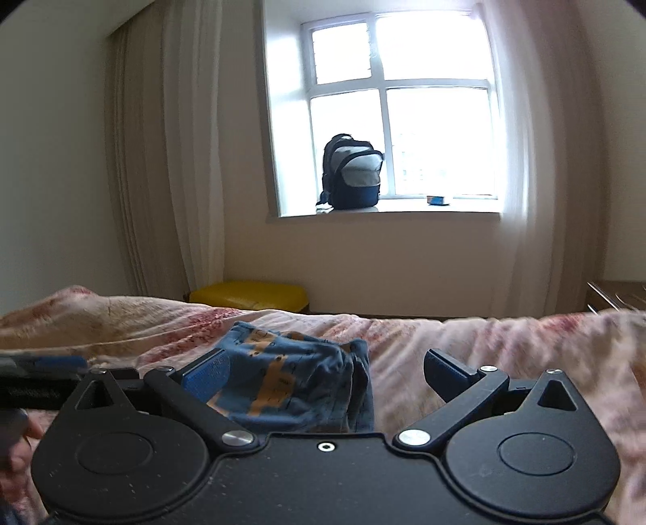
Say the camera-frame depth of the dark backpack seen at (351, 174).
Somewhere near 1.64 meters.

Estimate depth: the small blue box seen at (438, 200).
1.69 meters or so.

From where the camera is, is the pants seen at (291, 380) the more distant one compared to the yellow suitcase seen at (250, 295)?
No

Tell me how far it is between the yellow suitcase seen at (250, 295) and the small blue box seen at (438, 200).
They're about 1.26 meters apart.

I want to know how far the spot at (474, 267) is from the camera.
Roughly 1.52 meters.

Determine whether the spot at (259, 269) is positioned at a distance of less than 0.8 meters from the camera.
No

